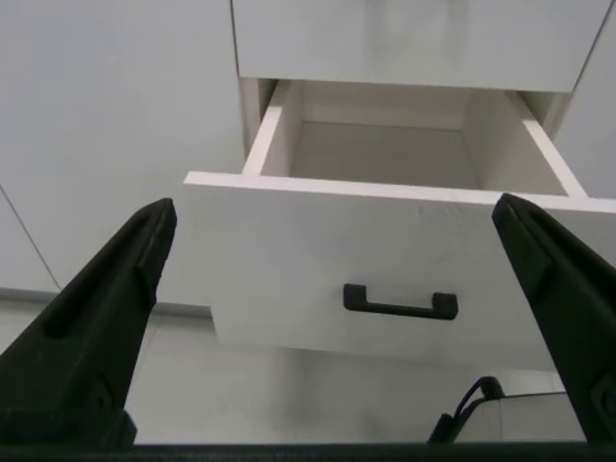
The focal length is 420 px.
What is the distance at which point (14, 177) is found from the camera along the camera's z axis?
60.5cm

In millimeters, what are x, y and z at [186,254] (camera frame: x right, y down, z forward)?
(-192, 38, 664)

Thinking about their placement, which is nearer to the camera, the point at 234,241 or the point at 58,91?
the point at 234,241

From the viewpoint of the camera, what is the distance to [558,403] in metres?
0.485

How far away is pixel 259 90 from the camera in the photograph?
19.71 inches

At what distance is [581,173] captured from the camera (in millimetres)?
523

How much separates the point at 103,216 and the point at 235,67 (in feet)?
1.058

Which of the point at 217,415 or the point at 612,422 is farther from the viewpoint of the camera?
the point at 217,415

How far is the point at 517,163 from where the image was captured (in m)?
0.504

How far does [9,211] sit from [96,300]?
0.697 m

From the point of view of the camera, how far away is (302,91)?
69.2 cm

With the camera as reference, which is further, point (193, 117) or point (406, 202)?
point (193, 117)

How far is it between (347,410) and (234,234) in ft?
1.592

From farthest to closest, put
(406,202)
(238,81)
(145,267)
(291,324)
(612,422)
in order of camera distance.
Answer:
1. (238,81)
2. (291,324)
3. (406,202)
4. (145,267)
5. (612,422)

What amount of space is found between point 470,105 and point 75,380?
71.9cm

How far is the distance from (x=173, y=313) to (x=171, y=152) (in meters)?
0.384

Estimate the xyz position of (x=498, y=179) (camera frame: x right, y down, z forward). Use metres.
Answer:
(0.253, -0.069, 0.558)

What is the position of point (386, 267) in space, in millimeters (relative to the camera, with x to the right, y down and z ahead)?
(68, 32, 365)

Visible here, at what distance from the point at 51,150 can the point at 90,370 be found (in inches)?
23.41

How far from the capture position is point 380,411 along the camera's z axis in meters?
0.715

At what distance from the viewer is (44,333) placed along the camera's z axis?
0.080 m

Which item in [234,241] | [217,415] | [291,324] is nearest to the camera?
[234,241]

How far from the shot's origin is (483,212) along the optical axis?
32.0 centimetres
